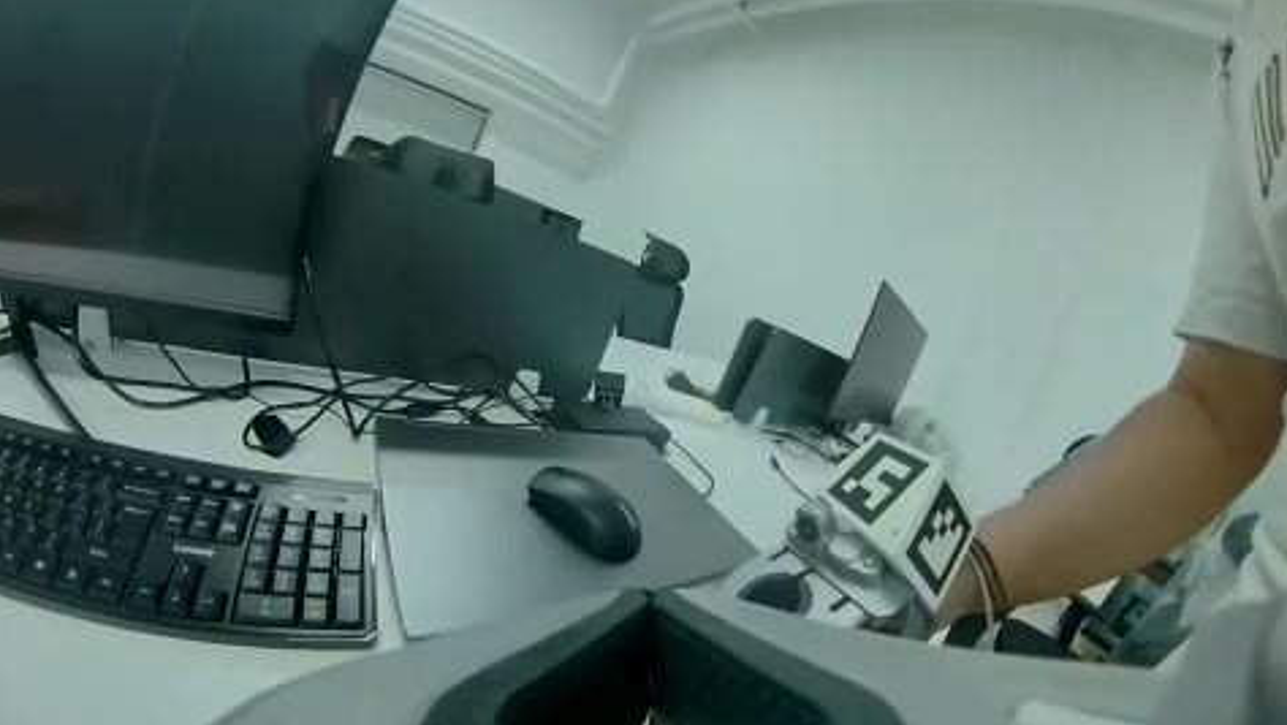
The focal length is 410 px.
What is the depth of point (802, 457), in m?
0.941
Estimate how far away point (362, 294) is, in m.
0.411
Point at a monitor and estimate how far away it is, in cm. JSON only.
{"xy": [891, 346], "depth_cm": 109.1}
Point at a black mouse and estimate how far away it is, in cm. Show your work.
Pixel: (571, 500)
Endpoints: (540, 470), (637, 553)
Apparent span = sqrt((637 - 540)**2 + (553 - 470)**2) = 128 px
Actual span ~ 11.5 cm
Depth = focal length * actual span / apparent span = 410 * 11.5 / 128 = 36.8 cm
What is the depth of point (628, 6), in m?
2.612
